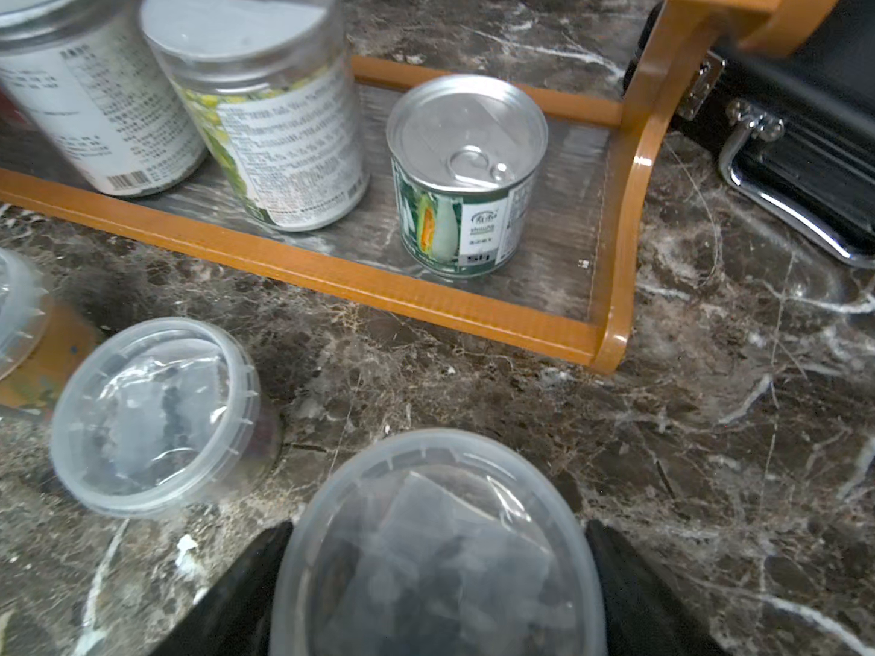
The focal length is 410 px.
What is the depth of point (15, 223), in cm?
27.2
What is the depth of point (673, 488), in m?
0.194
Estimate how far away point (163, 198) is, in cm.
26.7
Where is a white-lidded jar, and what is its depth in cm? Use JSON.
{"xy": [35, 1], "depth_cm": 17.2}
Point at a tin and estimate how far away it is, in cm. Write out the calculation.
Position in the image: (465, 126)
Endpoints: (395, 185), (538, 164)
Apparent size = √((538 - 395)² + (185 - 164)²) = 145 px
Real size ≈ 6.5 cm
Distance from the camera = focal length × real size / apparent size = 410 × 6.5 / 145 = 18.4 cm
